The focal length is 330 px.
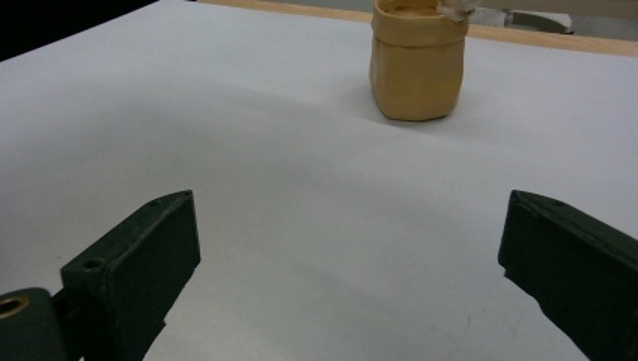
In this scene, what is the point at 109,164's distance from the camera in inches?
9.99

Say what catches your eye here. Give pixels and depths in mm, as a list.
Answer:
- tan pouch (417, 63): 225 mm

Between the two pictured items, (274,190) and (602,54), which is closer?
(274,190)

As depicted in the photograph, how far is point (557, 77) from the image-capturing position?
11.26 inches

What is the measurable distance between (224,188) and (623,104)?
12.05 inches

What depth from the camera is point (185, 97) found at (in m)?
0.320

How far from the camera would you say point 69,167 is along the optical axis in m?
0.255

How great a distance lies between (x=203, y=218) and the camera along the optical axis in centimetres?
20.6

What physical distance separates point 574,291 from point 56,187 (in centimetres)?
30.2

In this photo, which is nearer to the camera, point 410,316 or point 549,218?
point 549,218

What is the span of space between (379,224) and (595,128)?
0.180m

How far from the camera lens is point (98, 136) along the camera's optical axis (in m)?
0.284

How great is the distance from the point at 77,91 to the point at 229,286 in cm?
32.0

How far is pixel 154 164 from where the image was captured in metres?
0.249

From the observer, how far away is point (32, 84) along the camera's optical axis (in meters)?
0.372

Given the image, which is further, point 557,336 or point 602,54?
point 602,54

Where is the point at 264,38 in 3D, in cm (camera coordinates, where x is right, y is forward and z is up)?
(-6.9, 41.2, 17.9)

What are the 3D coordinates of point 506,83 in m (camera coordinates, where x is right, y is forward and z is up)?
(0.166, 0.287, 0.085)
